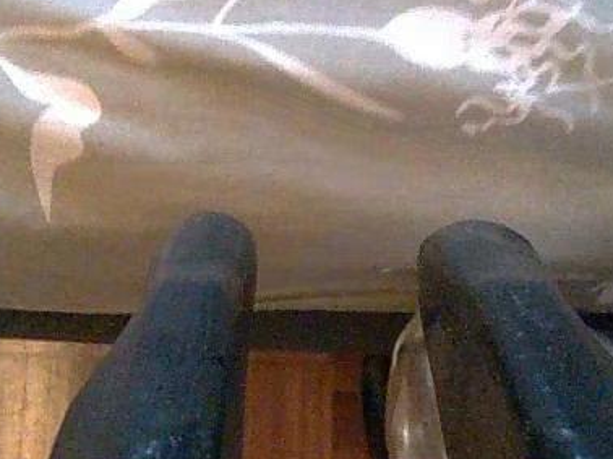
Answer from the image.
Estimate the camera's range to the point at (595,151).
In this image, the depth of the point at (595,151) is roughly 19.6 centimetres.
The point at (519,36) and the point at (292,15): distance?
A string stretched from the point at (519,36) to the point at (292,15) would measure 6.5 centimetres.
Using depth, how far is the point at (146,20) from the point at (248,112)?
A straight line from the point at (146,20) to the point at (248,112) would be 3.9 centimetres long.
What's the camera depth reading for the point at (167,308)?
The camera sees the point at (167,308) at a depth of 7.1 centimetres.
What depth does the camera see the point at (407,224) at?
Relative to the camera, the point at (407,224) sits at a depth of 21.0 centimetres.
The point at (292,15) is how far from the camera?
In this image, the depth of the point at (292,15) is roughly 18.4 centimetres.
